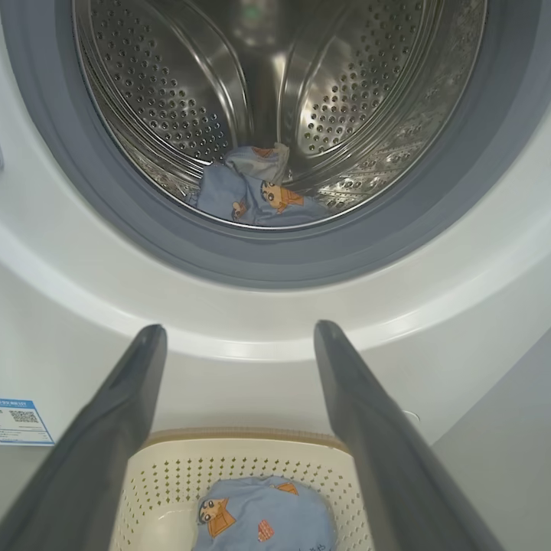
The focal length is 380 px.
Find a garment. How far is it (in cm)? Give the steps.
Position in the image: (262, 513)
Endpoints: (197, 513), (329, 513)
Span in the image = 329 - 197 = 132 px
True span ≈ 14.6 cm
Distance = focal length · true span / span in the image = 380 · 14.6 / 132 = 42.0 cm
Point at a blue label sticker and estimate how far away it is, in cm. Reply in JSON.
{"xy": [10, 415], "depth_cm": 39.2}
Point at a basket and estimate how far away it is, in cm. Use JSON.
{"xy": [184, 460], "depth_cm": 39.0}
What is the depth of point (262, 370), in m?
0.366
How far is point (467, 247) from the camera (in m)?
0.306
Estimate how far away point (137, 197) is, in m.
0.278
